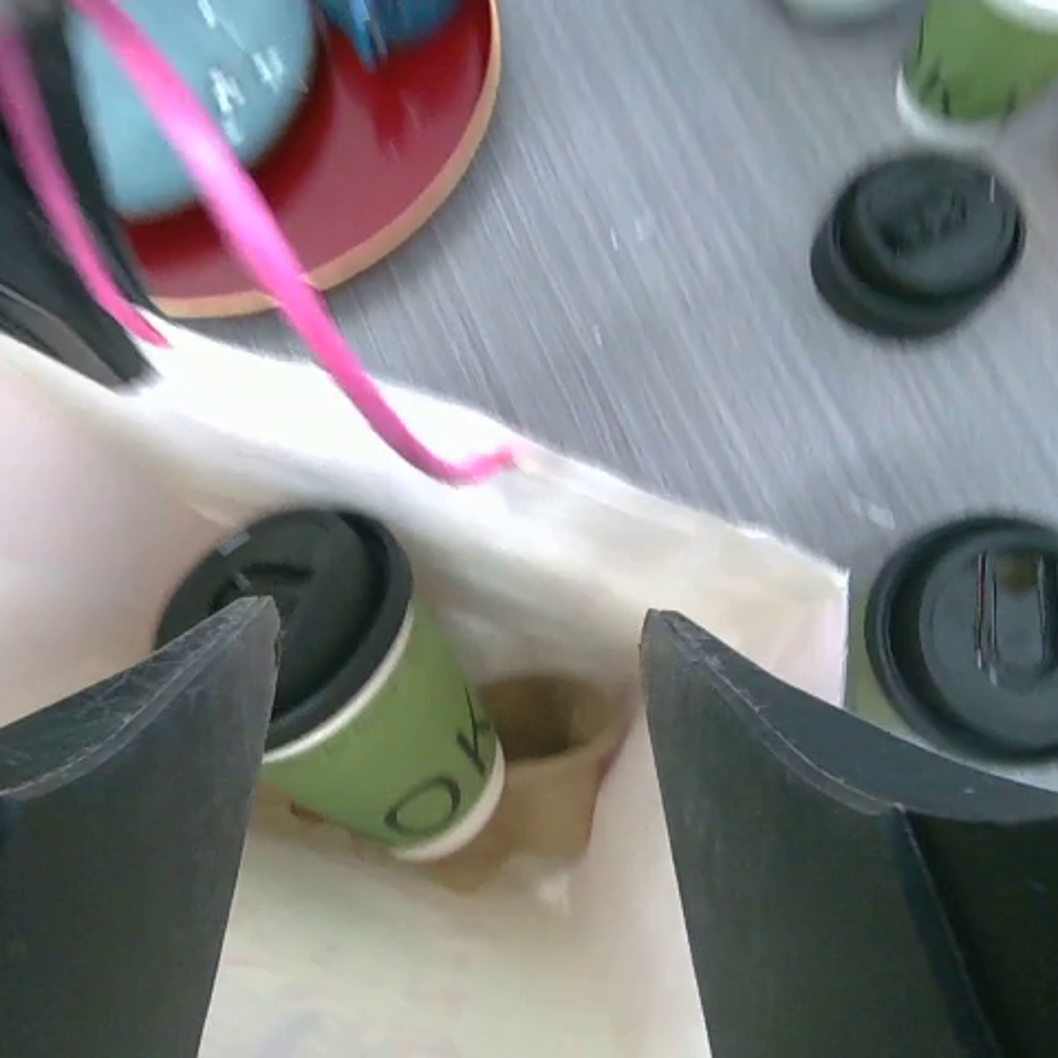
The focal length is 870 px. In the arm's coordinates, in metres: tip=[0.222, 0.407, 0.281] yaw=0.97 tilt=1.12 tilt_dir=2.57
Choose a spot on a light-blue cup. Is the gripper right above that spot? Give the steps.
Light-blue cup: pixel (243, 54)
Where the gripper would land: (495, 704)
Error right in the image ≈ -0.137 m
Error up in the image ≈ 0.347 m
Image right, in the arm's axes = (cos(yaw), sin(yaw)) = (cos(0.97), sin(0.97)) = (0.565, 0.825)
Image up, in the arm's axes = (-sin(yaw), cos(yaw)) = (-0.825, 0.565)
Move = error right × image right + error up × image up = -0.137 × (0.565, 0.825) + 0.347 × (-0.825, 0.565) = (-0.364, 0.083) m
Goal = tip + move = (0.222, 0.407) + (-0.364, 0.083) = (-0.142, 0.490) m
Length of the move = √((-0.364)² + 0.083²) = 0.373 m
Lined up (within 0.02 m)? 0.373 ≥ 0.02, so no
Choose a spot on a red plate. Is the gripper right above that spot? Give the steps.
Red plate: pixel (382, 144)
Where the gripper would land: (495, 704)
Error right in the image ≈ -0.060 m
Error up in the image ≈ 0.296 m
Image right, in the arm's axes = (cos(yaw), sin(yaw)) = (cos(0.97), sin(0.97)) = (0.565, 0.825)
Image up, in the arm's axes = (-sin(yaw), cos(yaw)) = (-0.825, 0.565)
Move = error right × image right + error up × image up = -0.060 × (0.565, 0.825) + 0.296 × (-0.825, 0.565) = (-0.278, 0.118) m
Goal = tip + move = (0.222, 0.407) + (-0.278, 0.118) = (-0.056, 0.525) m
Length of the move = √((-0.278)² + 0.118²) = 0.302 m
Lined up (within 0.02 m)? 0.302 ≥ 0.02, so no
